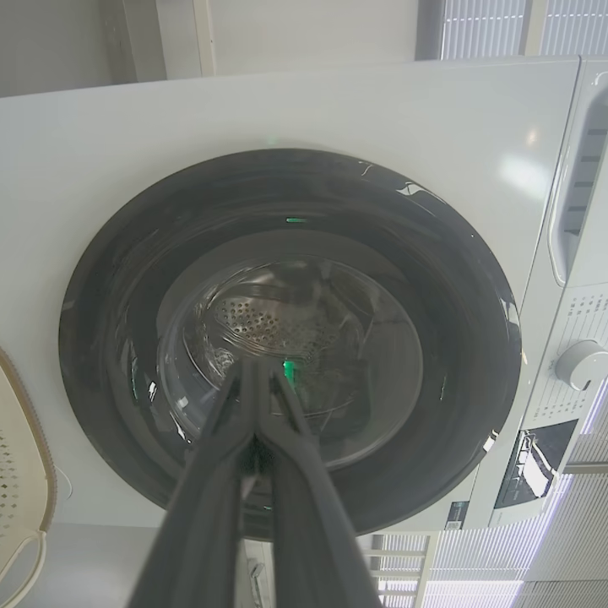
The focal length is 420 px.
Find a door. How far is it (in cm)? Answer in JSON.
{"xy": [288, 338], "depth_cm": 48.8}
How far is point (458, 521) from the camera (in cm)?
57.0
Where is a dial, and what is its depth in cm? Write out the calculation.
Position in the image: (581, 363)
Endpoints: (568, 385), (598, 344)
Size in the image = √((598 - 568)² + (385 - 344)²) = 51 px
Real size ≈ 5.6 cm
Distance from the camera = focal length × real size / size in the image = 420 × 5.6 / 51 = 46.1 cm
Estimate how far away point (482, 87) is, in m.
0.34
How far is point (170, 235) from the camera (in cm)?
37.4
